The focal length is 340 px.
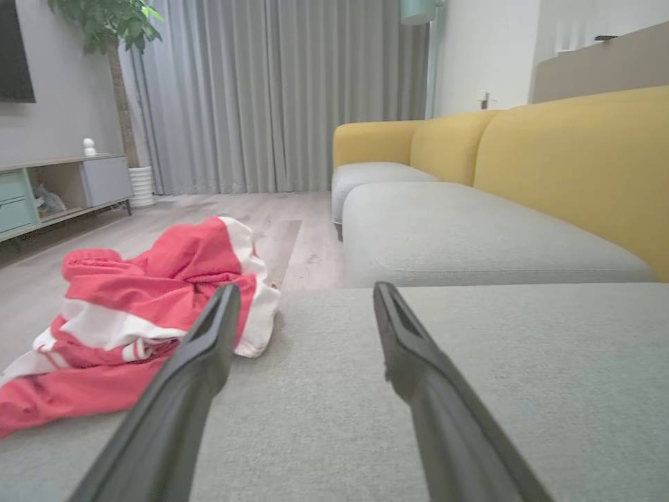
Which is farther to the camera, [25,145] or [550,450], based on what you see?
[25,145]

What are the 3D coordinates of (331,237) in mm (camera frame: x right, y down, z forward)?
(-20, -79, 2009)

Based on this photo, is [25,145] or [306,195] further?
[306,195]

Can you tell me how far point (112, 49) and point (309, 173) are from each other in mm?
2049

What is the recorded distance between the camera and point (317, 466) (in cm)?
20.9

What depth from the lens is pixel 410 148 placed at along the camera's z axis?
2766 millimetres

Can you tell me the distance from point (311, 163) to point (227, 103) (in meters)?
1.05

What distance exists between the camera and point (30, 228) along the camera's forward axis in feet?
5.60

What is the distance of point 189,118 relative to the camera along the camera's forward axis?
3.48 meters

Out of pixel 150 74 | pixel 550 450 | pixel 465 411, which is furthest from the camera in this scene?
pixel 150 74

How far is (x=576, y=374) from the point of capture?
0.29 metres

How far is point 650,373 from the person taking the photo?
0.29 m

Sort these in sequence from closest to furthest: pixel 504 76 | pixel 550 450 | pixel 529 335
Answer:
pixel 550 450, pixel 529 335, pixel 504 76

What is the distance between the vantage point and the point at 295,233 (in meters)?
2.12

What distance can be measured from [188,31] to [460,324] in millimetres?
3964

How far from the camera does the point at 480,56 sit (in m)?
2.28

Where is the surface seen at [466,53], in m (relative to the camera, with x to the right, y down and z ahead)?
(0.927, -1.393, 2.508)

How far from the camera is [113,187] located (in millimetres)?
2460

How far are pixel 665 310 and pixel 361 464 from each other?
40.7cm

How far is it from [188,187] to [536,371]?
12.838ft

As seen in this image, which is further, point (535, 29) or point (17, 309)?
point (535, 29)

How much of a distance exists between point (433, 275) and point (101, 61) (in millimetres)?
3530

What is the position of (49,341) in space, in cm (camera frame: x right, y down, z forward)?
(-23.8, 7.6, 25.8)
